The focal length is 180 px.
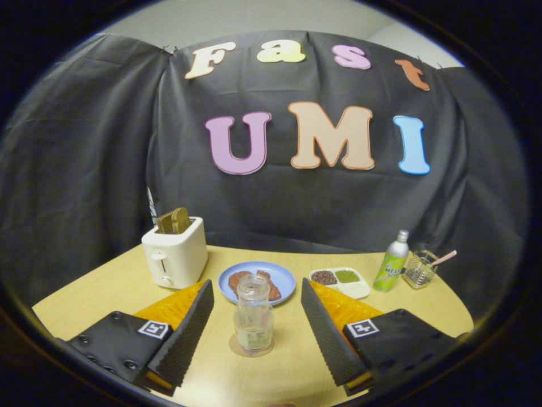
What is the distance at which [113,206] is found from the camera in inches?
23.54

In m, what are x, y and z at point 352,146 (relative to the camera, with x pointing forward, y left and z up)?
(0.636, -0.317, 0.253)

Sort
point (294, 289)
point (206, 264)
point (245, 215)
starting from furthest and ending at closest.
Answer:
1. point (245, 215)
2. point (206, 264)
3. point (294, 289)

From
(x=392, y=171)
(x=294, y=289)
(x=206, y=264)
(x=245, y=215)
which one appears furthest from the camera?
(x=245, y=215)

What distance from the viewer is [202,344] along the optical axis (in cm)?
22.3

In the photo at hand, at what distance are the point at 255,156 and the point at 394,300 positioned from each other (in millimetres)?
746

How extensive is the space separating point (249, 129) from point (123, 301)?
81.4cm

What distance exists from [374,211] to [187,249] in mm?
684

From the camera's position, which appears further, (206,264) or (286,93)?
(286,93)

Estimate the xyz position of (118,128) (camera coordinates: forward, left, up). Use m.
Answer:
(0.566, 0.702, 0.421)

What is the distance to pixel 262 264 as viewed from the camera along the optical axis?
1.672 feet

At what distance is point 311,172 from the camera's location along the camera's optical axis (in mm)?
698

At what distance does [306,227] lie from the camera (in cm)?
75.9

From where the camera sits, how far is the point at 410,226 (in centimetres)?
62.8

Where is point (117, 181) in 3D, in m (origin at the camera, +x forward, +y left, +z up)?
(0.618, 0.691, 0.124)

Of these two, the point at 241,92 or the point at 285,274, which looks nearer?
the point at 285,274

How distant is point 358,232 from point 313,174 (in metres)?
0.334

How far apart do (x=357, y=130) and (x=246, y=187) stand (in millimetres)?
536

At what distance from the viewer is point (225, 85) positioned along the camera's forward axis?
2.214 ft

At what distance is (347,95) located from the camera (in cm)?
58.6

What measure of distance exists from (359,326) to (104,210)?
0.891 metres

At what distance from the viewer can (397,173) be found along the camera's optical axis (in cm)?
61.2
